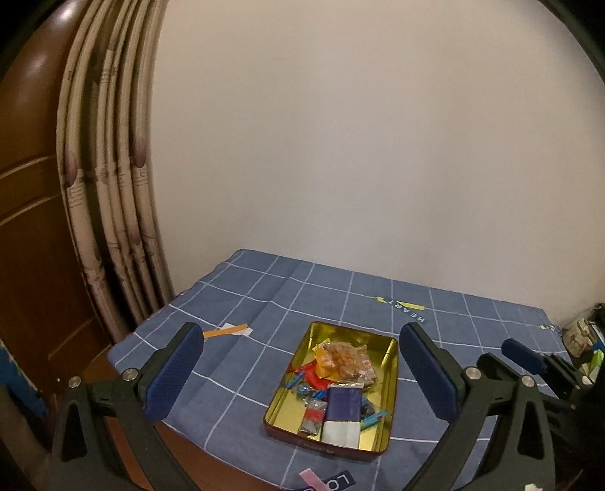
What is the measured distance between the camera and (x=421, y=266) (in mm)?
631

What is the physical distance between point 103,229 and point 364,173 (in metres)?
0.977

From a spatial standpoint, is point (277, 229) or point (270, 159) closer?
point (270, 159)

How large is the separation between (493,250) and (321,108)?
2.124ft

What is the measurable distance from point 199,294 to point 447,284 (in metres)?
0.724

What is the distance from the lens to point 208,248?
0.886 metres

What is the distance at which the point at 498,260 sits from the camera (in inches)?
20.85

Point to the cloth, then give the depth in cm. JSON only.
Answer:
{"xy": [265, 377], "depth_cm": 36.8}

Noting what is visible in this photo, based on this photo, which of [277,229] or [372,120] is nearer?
[372,120]

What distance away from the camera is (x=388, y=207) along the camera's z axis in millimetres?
598

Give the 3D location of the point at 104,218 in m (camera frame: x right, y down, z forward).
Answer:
(-0.769, -0.149, 0.656)

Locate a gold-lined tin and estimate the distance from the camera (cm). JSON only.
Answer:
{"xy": [388, 367], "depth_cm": 38.7}

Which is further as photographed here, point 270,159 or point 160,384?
point 270,159

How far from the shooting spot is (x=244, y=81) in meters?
0.559

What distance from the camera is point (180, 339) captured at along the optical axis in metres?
0.084

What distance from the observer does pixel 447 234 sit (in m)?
0.566

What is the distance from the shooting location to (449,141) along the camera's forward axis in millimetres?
462

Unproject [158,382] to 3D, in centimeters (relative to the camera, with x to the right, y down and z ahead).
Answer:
(-5.0, 4.4, 6.1)

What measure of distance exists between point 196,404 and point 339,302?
406 mm
